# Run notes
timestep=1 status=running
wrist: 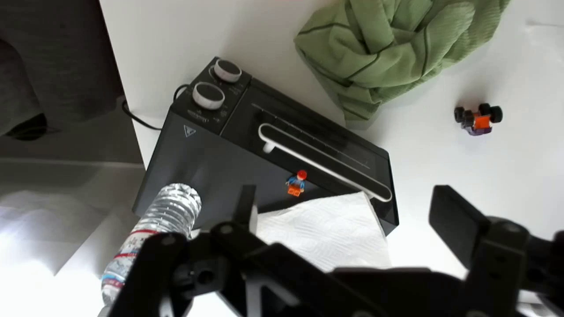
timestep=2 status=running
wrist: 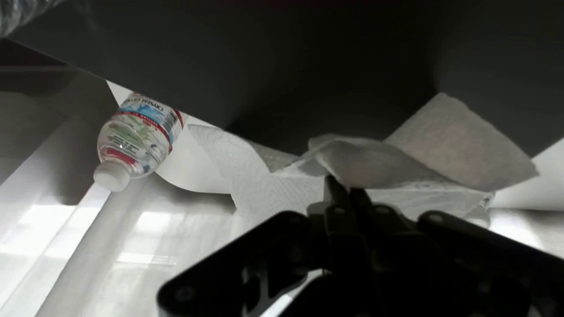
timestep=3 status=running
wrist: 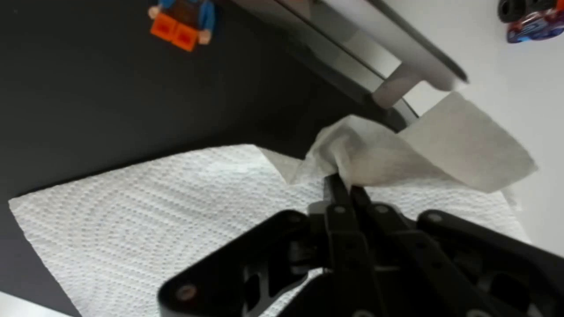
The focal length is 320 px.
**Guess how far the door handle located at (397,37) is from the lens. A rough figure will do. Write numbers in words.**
five inches

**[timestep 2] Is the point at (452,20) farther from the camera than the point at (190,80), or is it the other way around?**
the point at (190,80)

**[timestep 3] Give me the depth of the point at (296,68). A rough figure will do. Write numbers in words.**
six inches

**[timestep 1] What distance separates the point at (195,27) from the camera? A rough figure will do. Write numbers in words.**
twenty-one inches

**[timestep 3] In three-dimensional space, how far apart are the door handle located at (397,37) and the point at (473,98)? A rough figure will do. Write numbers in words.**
eleven inches

